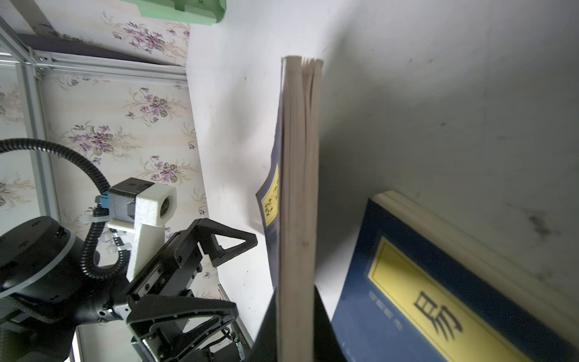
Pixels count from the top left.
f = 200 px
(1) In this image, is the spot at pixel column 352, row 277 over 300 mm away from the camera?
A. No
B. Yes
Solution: A
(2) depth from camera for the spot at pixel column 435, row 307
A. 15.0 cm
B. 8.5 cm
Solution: B
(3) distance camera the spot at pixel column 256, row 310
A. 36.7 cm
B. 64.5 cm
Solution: A
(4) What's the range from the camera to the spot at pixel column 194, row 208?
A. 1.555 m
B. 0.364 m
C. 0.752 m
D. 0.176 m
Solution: C
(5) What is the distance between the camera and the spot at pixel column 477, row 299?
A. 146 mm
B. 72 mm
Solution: B
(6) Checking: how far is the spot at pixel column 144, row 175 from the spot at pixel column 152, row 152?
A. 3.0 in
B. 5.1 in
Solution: A
